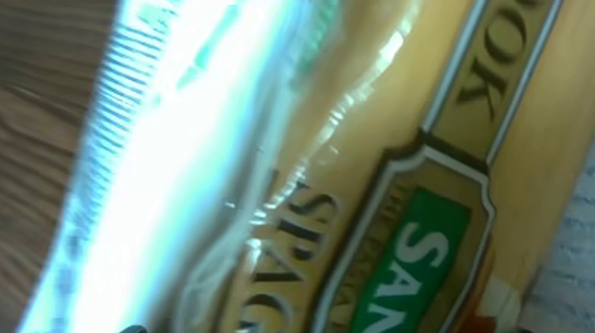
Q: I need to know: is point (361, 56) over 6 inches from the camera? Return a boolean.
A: False
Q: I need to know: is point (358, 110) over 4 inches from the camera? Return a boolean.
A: False
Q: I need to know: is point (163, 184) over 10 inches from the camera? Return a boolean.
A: False
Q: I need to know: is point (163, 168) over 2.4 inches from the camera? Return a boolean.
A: True
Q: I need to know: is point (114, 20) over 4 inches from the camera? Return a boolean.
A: True
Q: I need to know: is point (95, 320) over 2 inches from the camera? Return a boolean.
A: True
